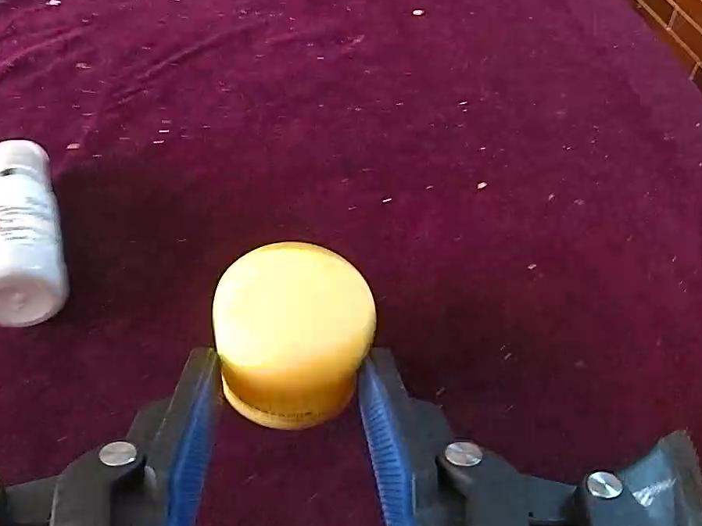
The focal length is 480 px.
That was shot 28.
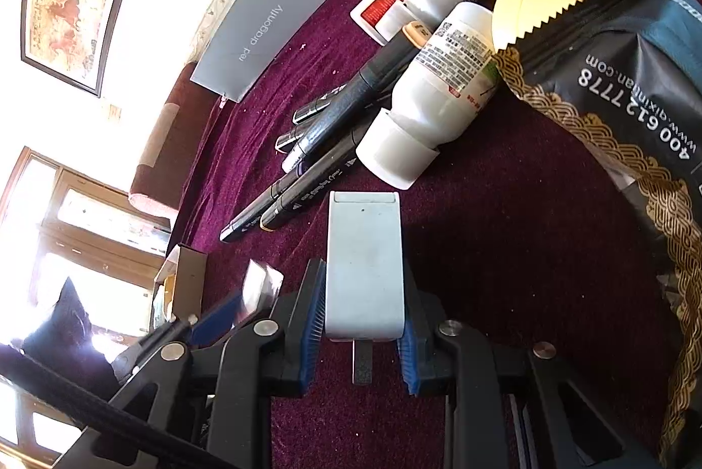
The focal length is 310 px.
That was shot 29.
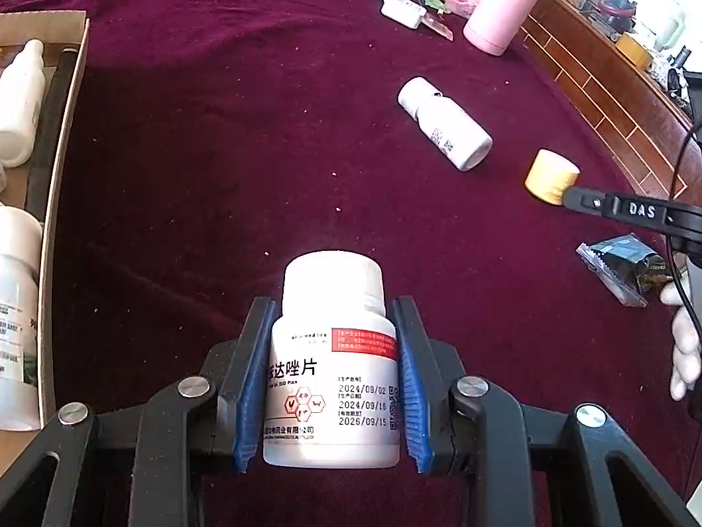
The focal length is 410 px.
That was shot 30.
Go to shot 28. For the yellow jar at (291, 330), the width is 3.9 cm.
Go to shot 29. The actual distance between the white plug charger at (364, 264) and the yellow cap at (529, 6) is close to 9.3 cm.
